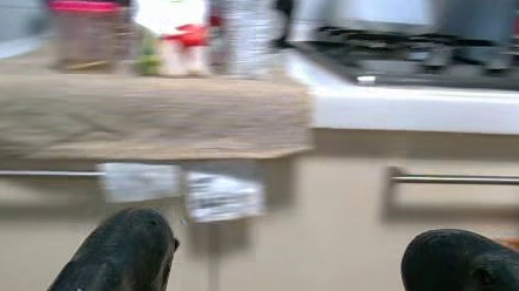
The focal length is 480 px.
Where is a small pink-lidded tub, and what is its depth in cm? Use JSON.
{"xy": [85, 24], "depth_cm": 43.8}
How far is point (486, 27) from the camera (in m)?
0.782
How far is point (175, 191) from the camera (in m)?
0.461
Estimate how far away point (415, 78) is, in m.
0.498
